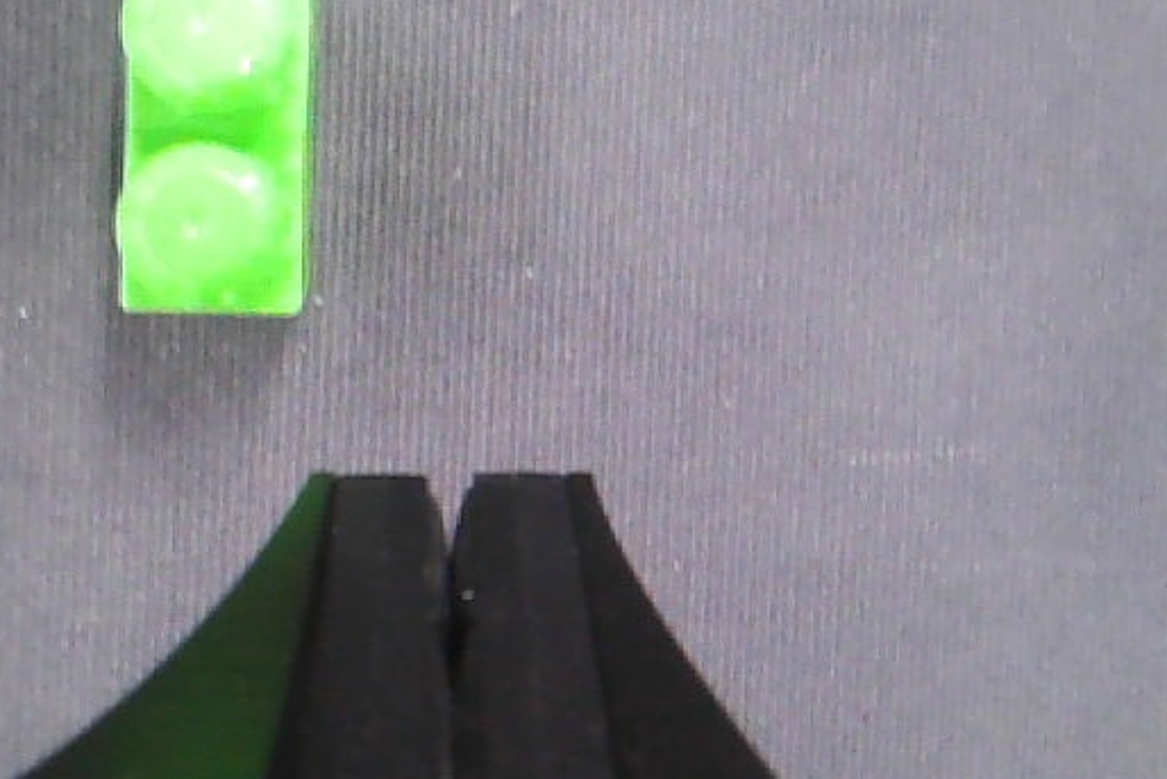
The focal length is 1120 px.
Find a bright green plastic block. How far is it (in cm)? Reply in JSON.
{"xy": [212, 228], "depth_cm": 18.2}
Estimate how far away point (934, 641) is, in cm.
23.5
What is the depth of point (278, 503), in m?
0.231
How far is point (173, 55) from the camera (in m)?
0.181
